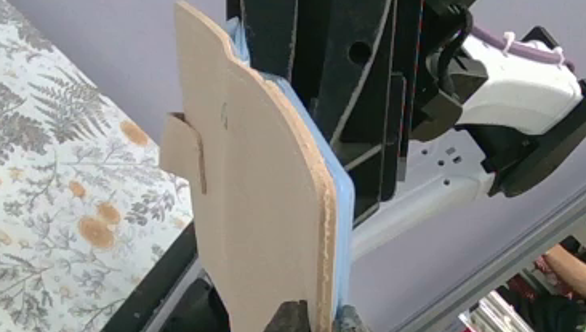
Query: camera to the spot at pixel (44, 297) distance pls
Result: I'd estimate 0.573 m.
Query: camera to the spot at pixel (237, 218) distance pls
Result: I'd estimate 0.183 m.
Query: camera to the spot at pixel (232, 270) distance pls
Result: I'd estimate 0.193 m.
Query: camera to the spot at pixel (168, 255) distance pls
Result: I'd estimate 0.741 m.
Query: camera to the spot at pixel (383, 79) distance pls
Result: I'd estimate 0.251 m.
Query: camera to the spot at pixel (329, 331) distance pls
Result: I'd estimate 0.122 m.
